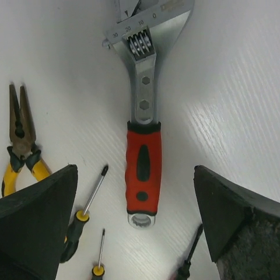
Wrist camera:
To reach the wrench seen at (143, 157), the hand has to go right.
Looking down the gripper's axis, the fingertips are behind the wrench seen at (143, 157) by 4.1 centimeters.
